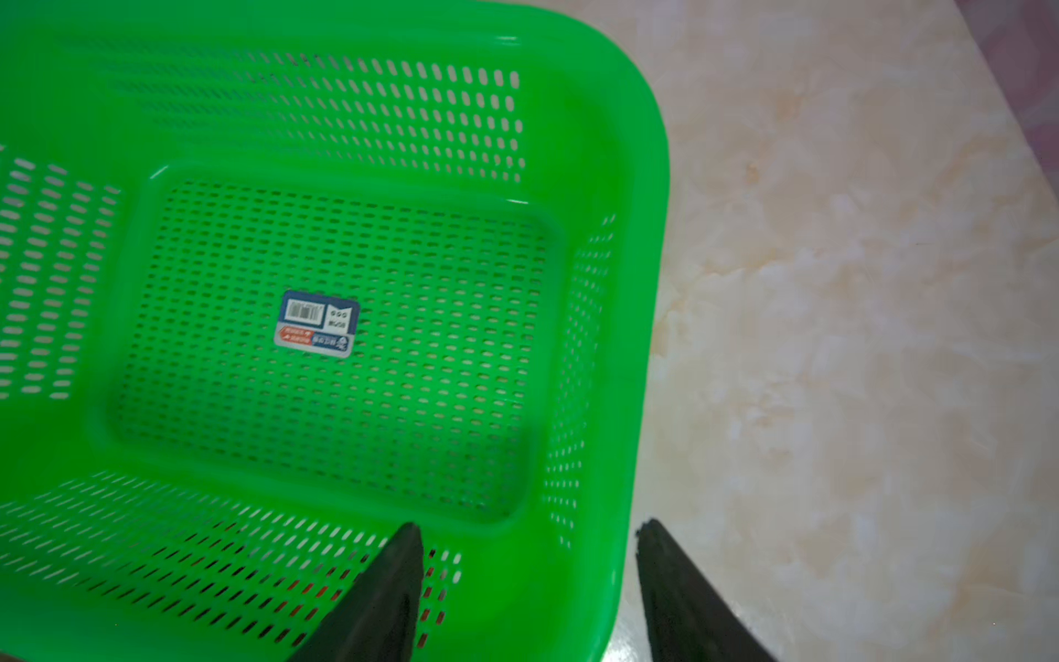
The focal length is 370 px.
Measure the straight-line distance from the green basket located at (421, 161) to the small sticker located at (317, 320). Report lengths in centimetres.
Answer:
11.8 centimetres.
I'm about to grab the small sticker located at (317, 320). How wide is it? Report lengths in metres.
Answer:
0.035 metres.
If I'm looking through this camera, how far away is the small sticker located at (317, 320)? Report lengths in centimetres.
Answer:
24.4 centimetres.
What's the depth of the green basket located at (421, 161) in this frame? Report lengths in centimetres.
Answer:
22.7 centimetres.
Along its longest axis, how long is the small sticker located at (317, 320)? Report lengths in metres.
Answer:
0.053 metres.
